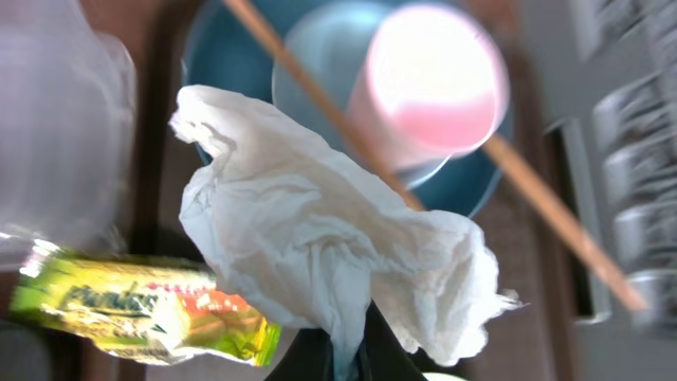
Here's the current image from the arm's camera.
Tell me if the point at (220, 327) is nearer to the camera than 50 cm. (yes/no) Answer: Yes.
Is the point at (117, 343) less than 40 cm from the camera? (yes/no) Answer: Yes.
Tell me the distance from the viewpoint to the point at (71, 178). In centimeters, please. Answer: Roughly 19.2 cm.
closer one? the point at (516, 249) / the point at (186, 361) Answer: The point at (186, 361).
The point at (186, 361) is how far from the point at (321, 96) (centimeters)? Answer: Roughly 17.0 cm.
